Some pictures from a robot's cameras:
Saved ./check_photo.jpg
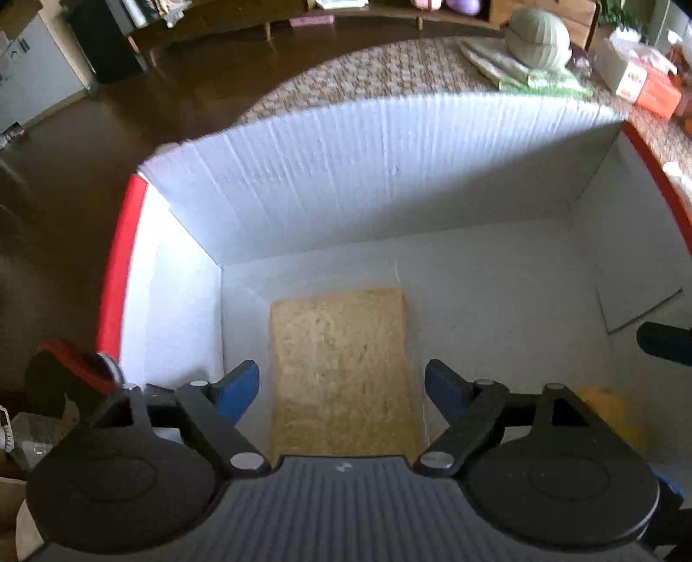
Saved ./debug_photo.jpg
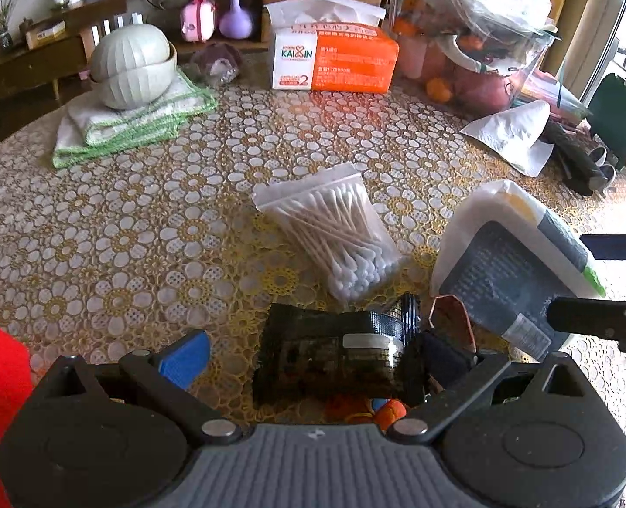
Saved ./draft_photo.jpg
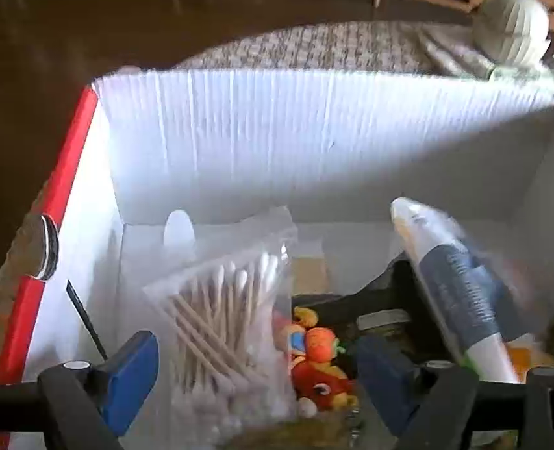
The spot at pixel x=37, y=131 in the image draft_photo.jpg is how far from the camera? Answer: 1179 millimeters
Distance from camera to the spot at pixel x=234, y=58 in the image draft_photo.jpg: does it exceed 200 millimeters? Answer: yes
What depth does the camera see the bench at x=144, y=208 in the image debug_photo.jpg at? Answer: 203 millimeters
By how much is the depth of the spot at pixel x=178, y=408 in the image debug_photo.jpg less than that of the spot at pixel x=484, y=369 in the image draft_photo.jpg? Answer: 99 millimeters
